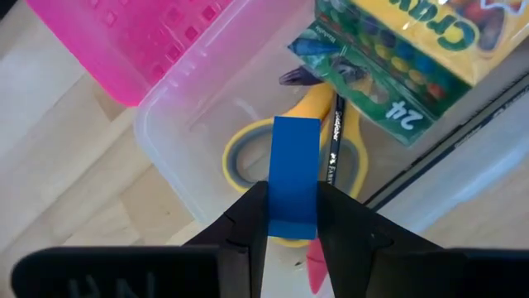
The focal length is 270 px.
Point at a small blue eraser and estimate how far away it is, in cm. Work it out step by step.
Position in the image: (293, 175)
Edges: (291, 238), (295, 118)
Size in pixels = √((295 - 291)² + (238 - 118)²) = 120 px
Real size ≈ 4.9 cm
Distance = focal length · real size / size in pixels = 270 · 4.9 / 120 = 11.0 cm
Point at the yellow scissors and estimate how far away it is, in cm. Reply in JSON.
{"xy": [312, 107], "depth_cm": 14.3}
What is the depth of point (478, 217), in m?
0.130
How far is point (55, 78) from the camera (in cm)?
20.8
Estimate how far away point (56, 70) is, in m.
0.208
